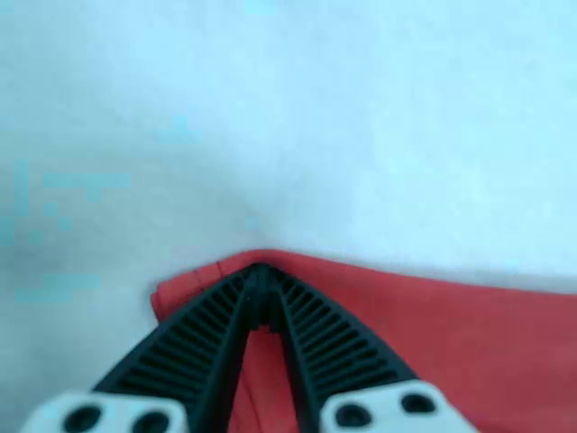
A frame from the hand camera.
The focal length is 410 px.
In this image, the depth of point [212, 105] is roughly 117mm.
Point [440, 98] and point [290, 148] are 45mm apart.
A straight line from point [299, 95] to point [69, 189] would be 75mm long.
Looking through the camera, point [299, 95] is about 116mm away.
The depth of point [440, 98] is 117mm.
Point [290, 148] is at a depth of 121mm.
Point [157, 268] lies at roughly 133mm from the camera.
